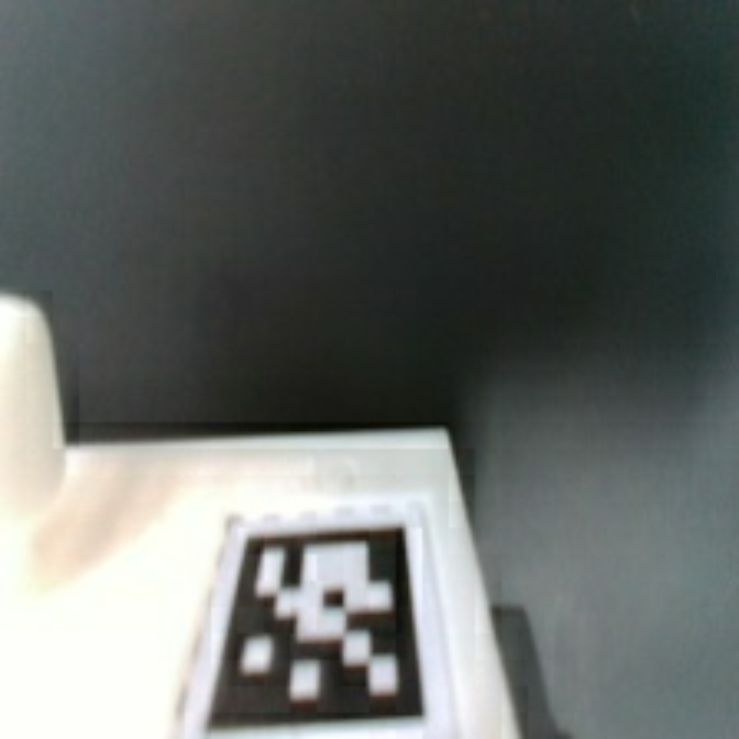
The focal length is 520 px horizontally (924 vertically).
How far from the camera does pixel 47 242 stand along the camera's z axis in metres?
0.084

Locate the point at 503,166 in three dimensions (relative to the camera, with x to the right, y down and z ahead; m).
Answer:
(0.021, -0.018, 0.085)

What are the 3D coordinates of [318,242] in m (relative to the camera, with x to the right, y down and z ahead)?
(-0.009, -0.011, 0.086)

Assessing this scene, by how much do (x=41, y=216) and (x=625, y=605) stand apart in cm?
10.9

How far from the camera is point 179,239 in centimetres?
8.5

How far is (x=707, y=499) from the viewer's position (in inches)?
3.80

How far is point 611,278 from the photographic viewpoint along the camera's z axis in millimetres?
89

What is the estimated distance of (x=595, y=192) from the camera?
8.6cm

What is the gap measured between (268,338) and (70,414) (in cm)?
3.4

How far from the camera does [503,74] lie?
0.082m

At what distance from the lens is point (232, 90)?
3.21 inches

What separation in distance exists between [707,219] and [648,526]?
0.032 m

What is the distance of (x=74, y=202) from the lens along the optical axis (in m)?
0.083

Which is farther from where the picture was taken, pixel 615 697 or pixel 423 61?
pixel 615 697

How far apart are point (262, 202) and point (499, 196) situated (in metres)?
0.039

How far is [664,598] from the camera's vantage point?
9.9 centimetres

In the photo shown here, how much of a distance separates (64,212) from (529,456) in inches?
3.19

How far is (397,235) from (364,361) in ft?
0.044

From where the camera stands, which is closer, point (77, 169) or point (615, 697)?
point (77, 169)

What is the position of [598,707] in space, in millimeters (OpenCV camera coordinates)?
(44, 38, 103)
